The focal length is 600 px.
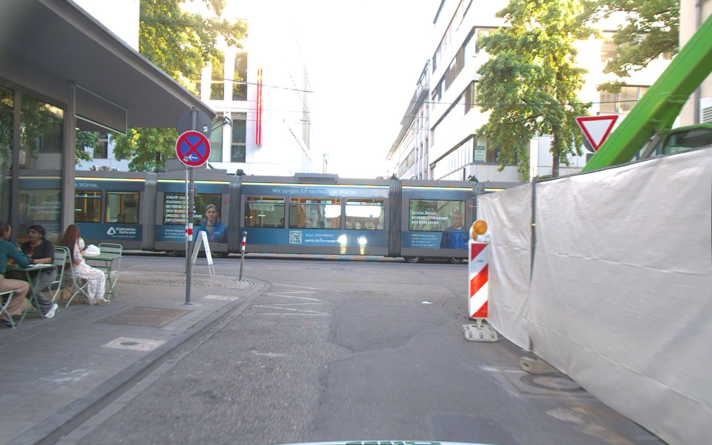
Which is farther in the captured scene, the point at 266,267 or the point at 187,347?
the point at 266,267

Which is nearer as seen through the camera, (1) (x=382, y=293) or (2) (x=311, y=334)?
(2) (x=311, y=334)

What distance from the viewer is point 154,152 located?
29608 mm

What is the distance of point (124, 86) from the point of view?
983 centimetres

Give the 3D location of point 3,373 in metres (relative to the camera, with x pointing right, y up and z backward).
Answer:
(-3.37, -1.39, -5.65)

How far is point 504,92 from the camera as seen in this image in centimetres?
2819

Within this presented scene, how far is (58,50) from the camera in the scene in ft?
25.4

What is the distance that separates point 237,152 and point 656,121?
98.3ft

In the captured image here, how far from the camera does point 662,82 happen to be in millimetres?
7826

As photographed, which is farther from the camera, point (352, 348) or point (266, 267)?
point (266, 267)

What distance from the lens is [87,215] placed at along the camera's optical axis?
24.4 metres

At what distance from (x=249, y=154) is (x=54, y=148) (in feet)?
84.3

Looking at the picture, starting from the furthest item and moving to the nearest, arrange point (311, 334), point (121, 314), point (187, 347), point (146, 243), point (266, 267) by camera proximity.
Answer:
point (146, 243), point (266, 267), point (121, 314), point (311, 334), point (187, 347)

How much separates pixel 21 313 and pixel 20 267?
0.58 meters

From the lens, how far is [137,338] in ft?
24.9

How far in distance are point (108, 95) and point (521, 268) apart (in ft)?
25.5

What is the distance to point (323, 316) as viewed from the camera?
10258 mm

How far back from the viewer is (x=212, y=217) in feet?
79.9

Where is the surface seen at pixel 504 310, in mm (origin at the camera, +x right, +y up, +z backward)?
(1920, -1173, -8077)

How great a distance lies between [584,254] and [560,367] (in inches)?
48.9

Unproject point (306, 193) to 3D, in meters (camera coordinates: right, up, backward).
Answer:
(-2.24, 0.98, -24.51)

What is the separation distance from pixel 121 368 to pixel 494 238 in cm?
507

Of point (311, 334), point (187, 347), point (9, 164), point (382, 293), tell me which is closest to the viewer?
point (187, 347)
